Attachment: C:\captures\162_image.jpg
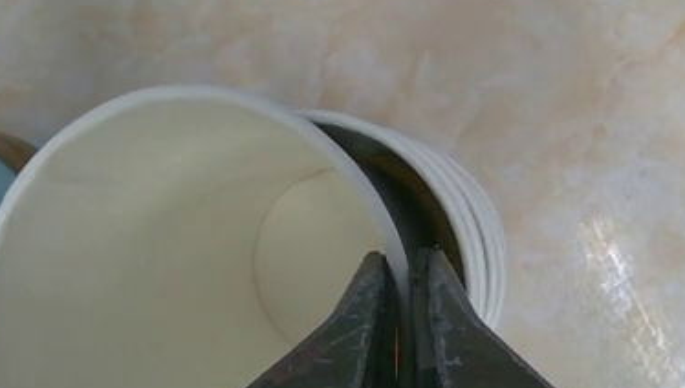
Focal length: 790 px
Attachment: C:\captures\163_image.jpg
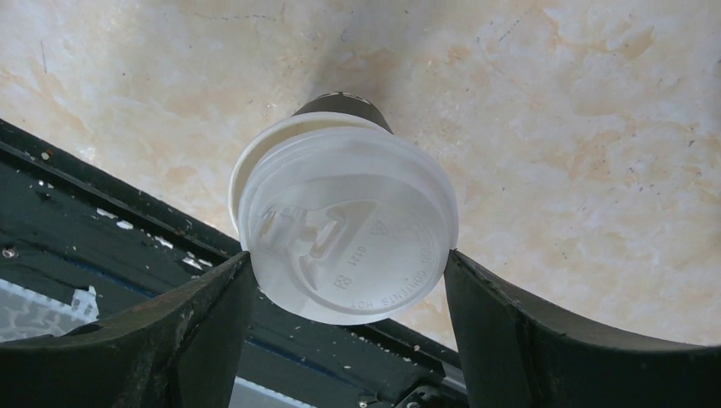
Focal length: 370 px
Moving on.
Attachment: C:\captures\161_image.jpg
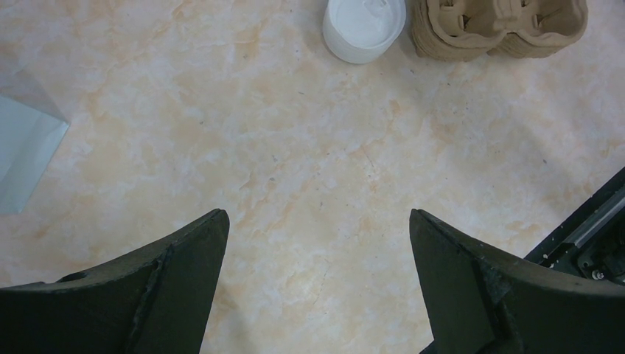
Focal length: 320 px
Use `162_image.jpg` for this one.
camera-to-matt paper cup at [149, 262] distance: 192 mm
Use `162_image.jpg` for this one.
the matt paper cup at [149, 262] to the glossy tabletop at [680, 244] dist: 257 mm
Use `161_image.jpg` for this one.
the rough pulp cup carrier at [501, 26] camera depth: 381 mm
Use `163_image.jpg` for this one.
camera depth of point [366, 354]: 363 mm
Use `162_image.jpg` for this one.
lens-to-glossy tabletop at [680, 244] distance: 353 mm
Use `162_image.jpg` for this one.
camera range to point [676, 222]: 353 mm
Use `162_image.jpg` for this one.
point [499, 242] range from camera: 355 mm
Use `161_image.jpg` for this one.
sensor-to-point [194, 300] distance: 110 mm
